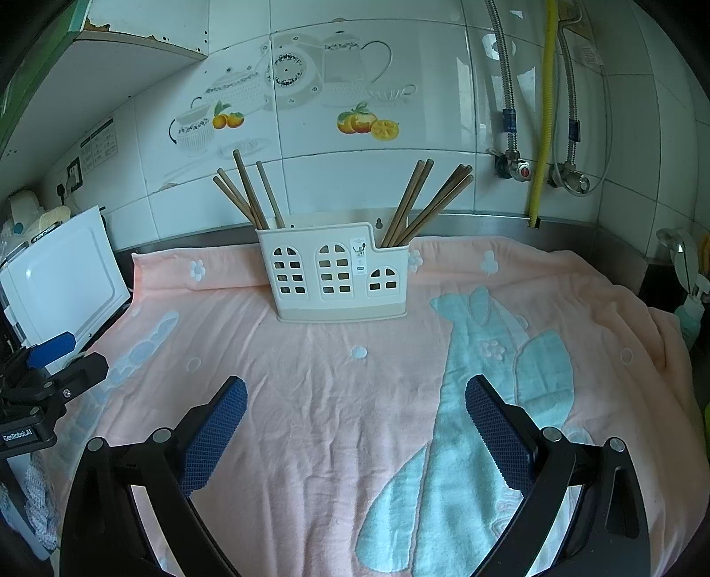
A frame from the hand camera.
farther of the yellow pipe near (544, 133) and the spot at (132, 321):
The spot at (132, 321)
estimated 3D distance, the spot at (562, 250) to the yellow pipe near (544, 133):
22 centimetres
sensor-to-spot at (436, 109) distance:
35 centimetres
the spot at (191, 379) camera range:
30 centimetres
